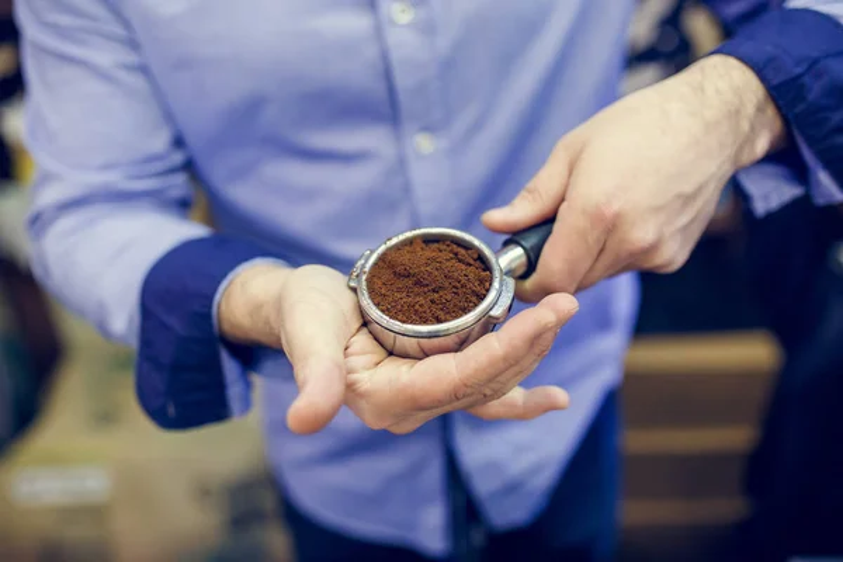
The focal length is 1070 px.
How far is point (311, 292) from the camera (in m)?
0.460
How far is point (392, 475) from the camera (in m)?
0.639
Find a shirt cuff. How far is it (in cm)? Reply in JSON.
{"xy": [191, 336], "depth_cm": 51.5}
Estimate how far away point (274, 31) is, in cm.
52.8
